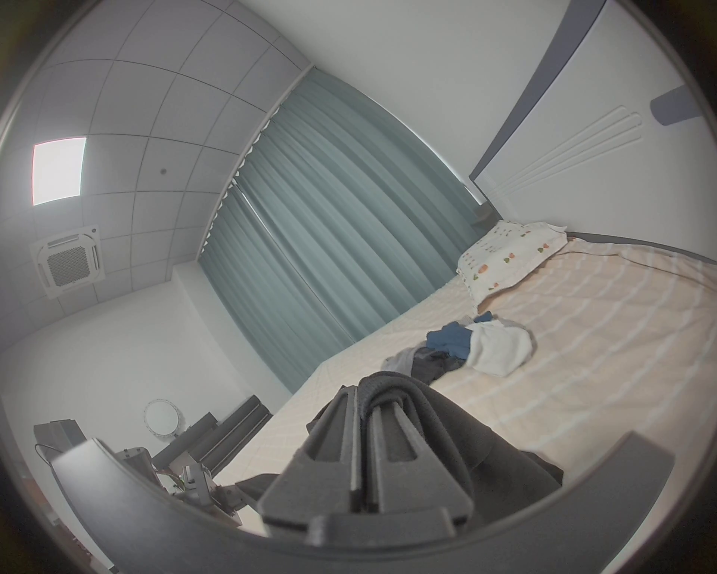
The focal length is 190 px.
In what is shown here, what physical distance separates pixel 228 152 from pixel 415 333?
8.670ft

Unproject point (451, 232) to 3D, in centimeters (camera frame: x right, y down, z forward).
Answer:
(76.0, -44.1, 144.4)

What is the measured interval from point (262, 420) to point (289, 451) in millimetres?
2172

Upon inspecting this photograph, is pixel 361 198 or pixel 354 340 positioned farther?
pixel 354 340

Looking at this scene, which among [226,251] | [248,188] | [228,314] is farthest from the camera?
[228,314]

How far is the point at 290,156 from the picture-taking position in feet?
5.627

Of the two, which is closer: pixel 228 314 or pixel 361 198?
pixel 361 198

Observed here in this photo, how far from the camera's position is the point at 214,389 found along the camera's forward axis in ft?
7.347

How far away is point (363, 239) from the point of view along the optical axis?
1705 millimetres

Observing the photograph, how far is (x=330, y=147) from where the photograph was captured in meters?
1.562

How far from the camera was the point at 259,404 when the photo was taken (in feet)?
7.595

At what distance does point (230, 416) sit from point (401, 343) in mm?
2526

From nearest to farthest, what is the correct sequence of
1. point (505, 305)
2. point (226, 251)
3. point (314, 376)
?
1. point (505, 305)
2. point (314, 376)
3. point (226, 251)

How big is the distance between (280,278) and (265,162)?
1.356 meters

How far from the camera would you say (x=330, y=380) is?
119.4 centimetres

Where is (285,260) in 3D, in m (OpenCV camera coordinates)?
(-0.806, -0.299, 2.067)

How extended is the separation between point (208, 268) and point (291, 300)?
182.7cm

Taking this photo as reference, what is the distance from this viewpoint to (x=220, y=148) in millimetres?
1576

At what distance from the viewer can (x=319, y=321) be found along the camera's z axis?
212.5cm

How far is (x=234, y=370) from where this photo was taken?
2.363m

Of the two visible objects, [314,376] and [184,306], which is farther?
[184,306]

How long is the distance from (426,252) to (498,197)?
76.2 cm

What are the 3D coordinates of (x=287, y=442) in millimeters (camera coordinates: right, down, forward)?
(-324, 721, 720)
